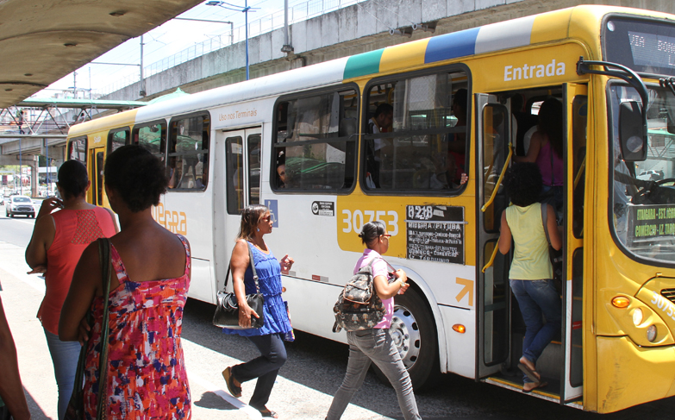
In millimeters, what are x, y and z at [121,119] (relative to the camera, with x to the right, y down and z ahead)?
(-3746, -1573, 11820)

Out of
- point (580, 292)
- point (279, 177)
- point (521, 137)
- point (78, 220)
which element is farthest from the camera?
point (279, 177)

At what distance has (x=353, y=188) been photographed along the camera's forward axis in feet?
22.1

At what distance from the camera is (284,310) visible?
5433mm

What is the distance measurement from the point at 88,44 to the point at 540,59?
399cm

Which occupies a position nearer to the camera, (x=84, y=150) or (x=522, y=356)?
(x=522, y=356)

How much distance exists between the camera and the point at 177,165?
391 inches

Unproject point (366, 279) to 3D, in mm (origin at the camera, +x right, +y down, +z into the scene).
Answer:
(204, 485, 4713)

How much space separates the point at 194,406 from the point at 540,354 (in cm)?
270

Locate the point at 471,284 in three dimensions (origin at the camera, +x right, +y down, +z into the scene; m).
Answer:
(1.09, 0.60, 5.51)

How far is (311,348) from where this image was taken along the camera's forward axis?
812 centimetres

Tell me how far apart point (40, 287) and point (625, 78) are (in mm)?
9962

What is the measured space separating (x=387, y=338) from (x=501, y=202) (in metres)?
1.56

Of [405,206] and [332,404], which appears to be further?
[405,206]

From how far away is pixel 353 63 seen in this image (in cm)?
687

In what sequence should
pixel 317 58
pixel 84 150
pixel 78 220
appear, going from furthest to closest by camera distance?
pixel 317 58, pixel 84 150, pixel 78 220

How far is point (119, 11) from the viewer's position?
514 cm

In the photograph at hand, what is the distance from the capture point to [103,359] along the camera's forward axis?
251 cm

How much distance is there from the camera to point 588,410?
4.73 meters

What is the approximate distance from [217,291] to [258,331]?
3.82m

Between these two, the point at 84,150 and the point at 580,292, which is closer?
the point at 580,292

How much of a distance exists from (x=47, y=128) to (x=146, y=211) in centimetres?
5756

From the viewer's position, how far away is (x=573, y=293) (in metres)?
4.91
